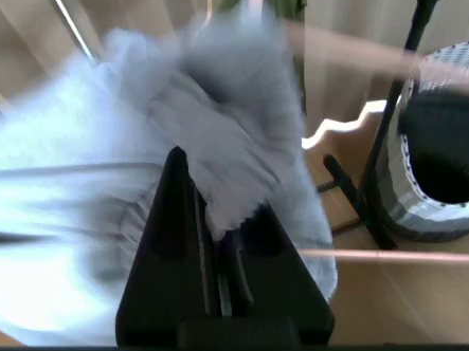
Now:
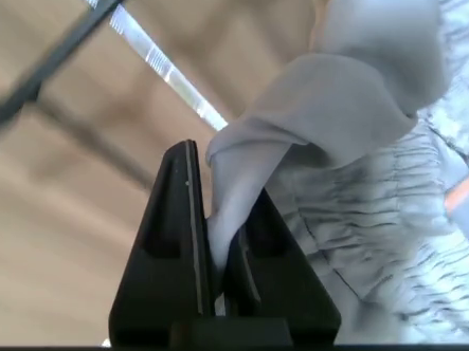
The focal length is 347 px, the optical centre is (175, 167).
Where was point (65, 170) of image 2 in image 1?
out of view
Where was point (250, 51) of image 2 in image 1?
[151, 24]
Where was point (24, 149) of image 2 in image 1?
out of view
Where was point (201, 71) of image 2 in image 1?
[98, 27]
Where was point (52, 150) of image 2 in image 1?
out of view
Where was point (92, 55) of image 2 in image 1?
out of view
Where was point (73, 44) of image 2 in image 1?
out of view
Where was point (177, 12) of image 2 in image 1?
out of view
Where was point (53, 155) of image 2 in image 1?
out of view
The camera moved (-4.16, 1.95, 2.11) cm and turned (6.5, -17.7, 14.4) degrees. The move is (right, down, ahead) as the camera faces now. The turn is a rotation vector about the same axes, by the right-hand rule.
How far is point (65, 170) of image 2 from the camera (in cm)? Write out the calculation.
Match in image 1: out of view, so can't triangulate
Estimated depth ≈ 78.5 cm
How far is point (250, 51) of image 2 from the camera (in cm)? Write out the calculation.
Match in image 1: (151, 24)
Lens distortion: small
Without the rotation = (151, 24) rotated by (-6.5, 17.7, -14.4) degrees = (228, 63)
Shift in x = 228 - 250 = -22 px
Pixels from centre = 228 - 175 = 53 px
Depth = (focal length × move right - pixels from centre × move ahead) / shift = (347 × (-4.16) - 53 × 2.11) / (-22) = (-1443.52 - 111.83) / (-22) = -1555.35 / (-22) = 70.7 cm
